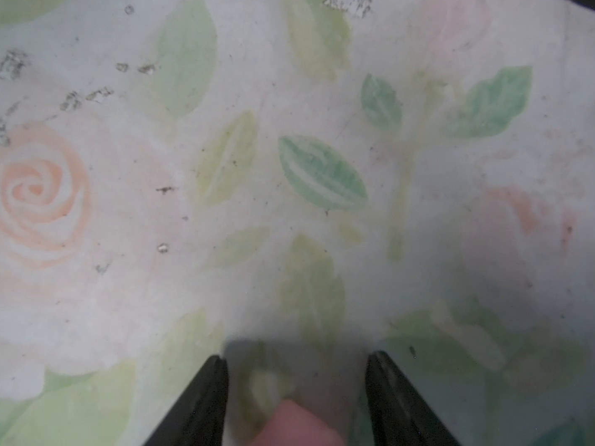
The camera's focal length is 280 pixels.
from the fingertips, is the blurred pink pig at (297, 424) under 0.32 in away no
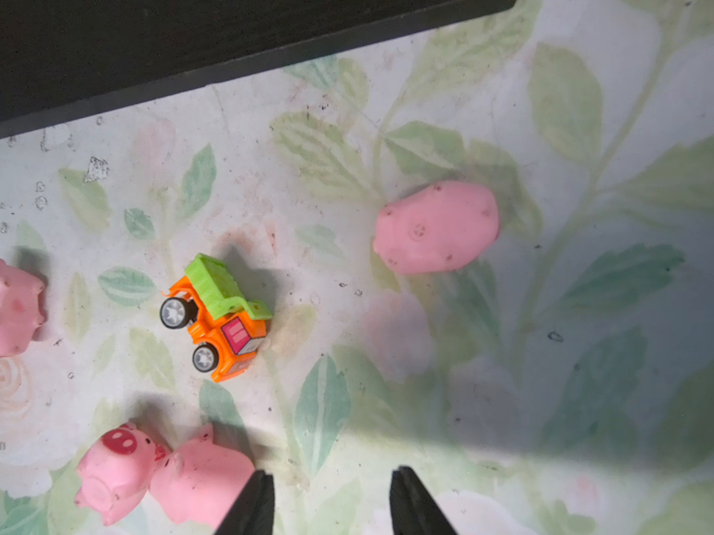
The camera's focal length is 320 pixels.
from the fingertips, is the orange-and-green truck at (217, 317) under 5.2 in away yes
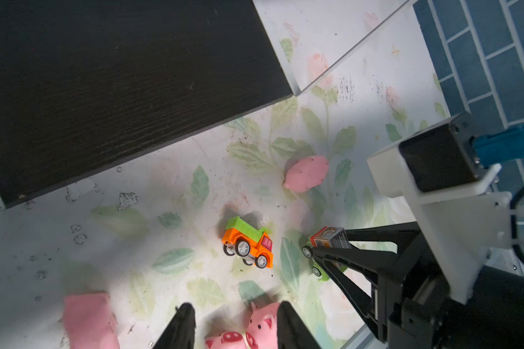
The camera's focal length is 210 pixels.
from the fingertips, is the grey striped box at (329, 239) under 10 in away yes
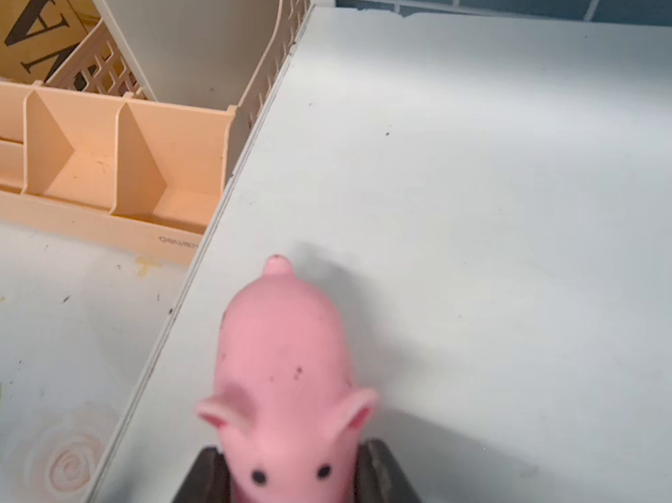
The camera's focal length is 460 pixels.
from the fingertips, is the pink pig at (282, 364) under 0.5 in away no
